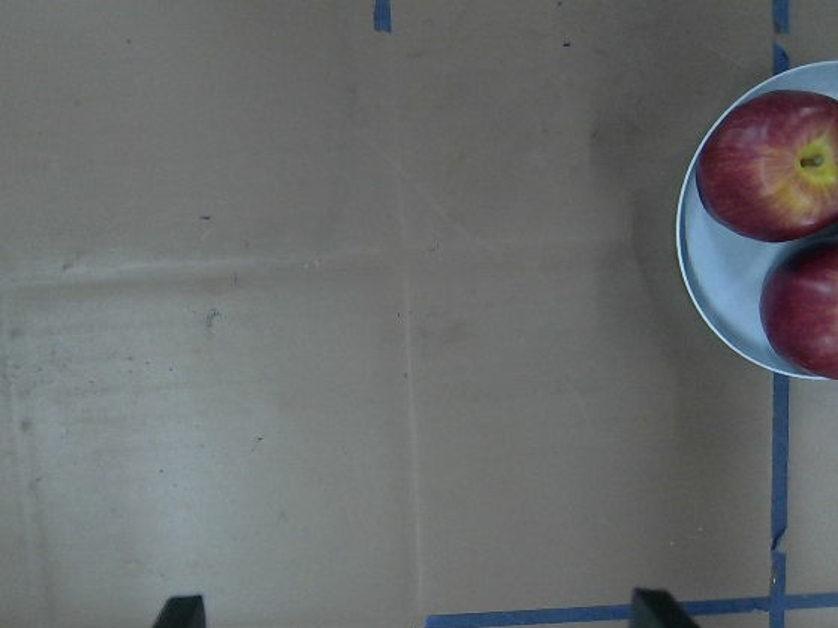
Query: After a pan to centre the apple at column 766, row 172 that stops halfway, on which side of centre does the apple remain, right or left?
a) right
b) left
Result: a)
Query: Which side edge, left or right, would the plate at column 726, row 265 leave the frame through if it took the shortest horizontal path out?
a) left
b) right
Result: b)
